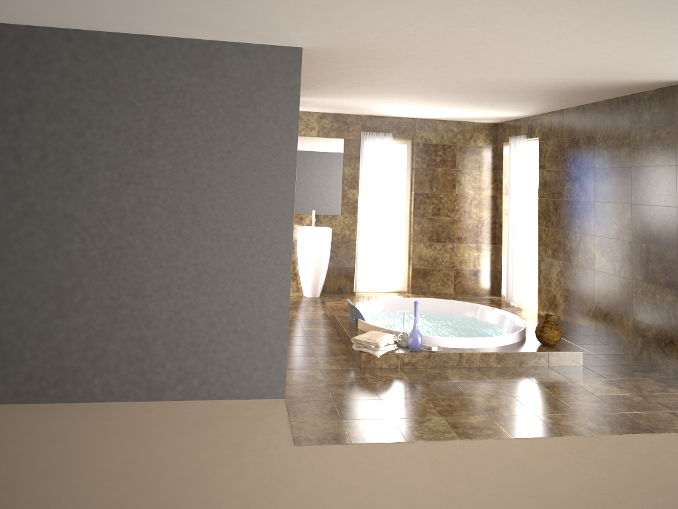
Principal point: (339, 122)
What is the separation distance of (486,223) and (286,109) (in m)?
5.13

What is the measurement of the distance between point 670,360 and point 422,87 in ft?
10.6

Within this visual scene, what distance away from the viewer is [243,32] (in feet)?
12.8

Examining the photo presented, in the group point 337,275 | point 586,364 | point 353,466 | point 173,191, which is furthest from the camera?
point 337,275

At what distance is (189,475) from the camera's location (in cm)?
291

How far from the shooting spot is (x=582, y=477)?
306 cm

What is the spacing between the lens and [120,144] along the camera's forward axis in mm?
3972

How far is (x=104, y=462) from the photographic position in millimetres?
3003

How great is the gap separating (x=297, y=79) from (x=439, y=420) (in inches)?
98.6

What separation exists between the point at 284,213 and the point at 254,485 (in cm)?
171

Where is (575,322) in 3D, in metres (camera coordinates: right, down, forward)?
(2.61, 2.20, 6.32)

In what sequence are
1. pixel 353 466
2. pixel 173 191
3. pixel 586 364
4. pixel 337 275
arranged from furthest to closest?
pixel 337 275 → pixel 586 364 → pixel 173 191 → pixel 353 466

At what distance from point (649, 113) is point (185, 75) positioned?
13.8 ft

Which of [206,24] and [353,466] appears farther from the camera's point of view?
[206,24]

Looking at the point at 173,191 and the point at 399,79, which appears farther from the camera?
the point at 399,79

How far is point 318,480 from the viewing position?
115 inches

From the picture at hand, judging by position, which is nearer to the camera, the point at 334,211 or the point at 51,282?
the point at 51,282

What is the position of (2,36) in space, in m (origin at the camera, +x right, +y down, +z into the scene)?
(-2.30, -0.59, 3.91)

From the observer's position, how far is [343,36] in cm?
390

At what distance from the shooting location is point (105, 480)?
2.83m

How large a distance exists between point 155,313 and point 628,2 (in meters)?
3.48

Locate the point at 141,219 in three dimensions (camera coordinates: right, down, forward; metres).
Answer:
(-1.36, 0.66, 3.95)

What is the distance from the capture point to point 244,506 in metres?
2.66
